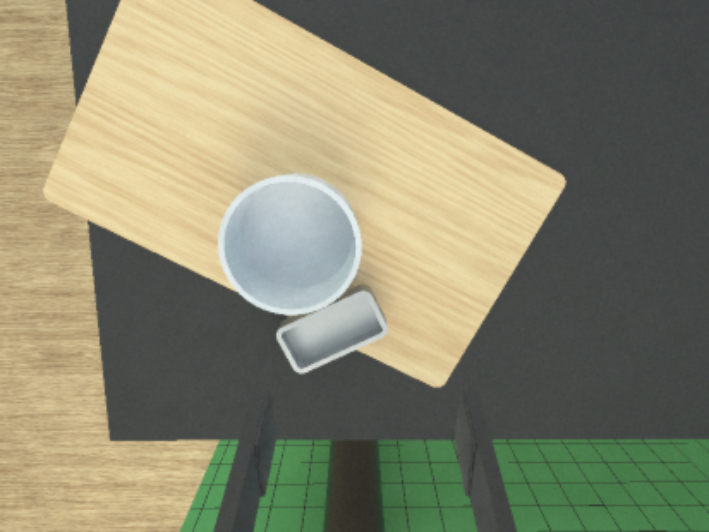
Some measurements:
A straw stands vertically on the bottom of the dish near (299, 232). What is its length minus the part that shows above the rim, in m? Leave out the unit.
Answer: 0.05
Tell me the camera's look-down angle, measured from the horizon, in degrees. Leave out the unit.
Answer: 74
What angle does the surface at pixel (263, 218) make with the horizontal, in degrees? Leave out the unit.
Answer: 0
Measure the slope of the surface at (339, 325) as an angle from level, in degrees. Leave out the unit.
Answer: 0
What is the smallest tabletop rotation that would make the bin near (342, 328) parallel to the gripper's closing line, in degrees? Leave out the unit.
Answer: 25
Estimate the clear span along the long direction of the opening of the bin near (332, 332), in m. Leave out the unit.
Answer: 0.09
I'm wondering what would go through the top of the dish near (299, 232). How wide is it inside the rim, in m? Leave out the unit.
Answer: 0.11
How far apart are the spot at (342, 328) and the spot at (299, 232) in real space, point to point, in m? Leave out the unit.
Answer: 0.10
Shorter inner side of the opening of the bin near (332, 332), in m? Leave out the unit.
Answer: 0.04
